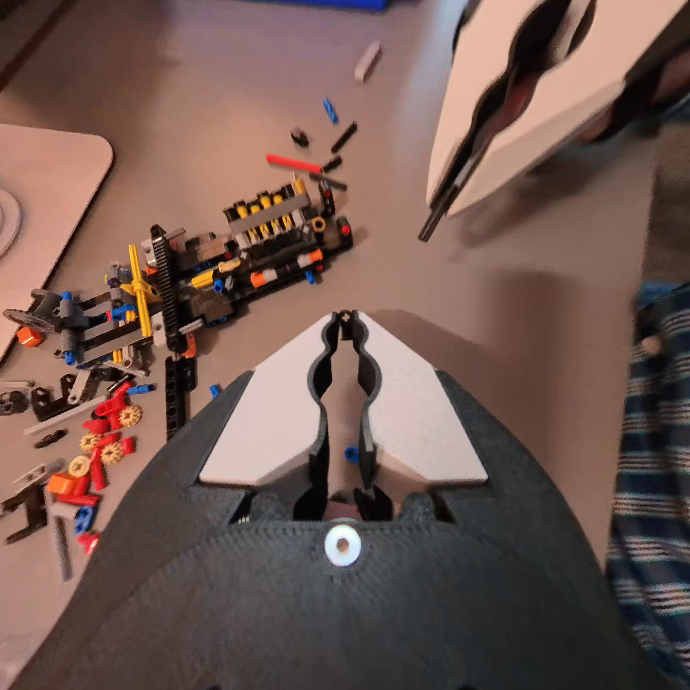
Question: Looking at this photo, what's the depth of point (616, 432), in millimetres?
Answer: 159 millimeters

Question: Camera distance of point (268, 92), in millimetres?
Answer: 255 millimeters

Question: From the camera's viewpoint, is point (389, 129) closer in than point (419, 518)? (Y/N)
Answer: N

